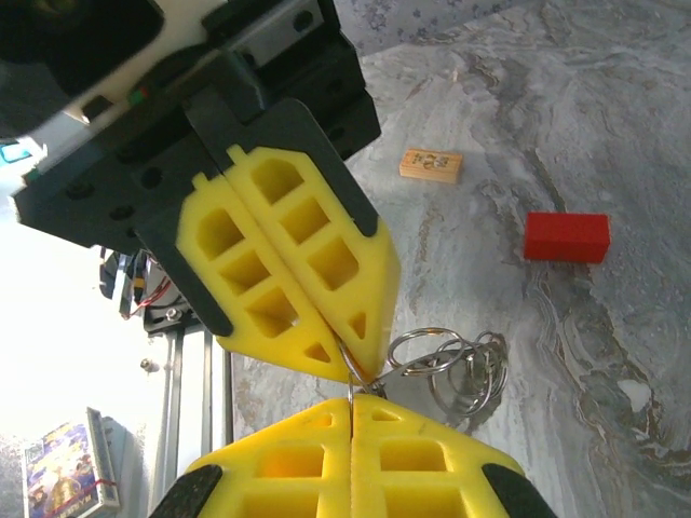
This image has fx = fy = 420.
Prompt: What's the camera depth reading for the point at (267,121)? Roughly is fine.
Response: about 4 inches

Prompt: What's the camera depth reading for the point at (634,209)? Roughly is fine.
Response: about 14 inches

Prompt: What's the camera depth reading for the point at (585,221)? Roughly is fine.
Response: about 13 inches

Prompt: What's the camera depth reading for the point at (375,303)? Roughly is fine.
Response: about 4 inches

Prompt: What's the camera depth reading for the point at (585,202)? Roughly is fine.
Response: about 15 inches

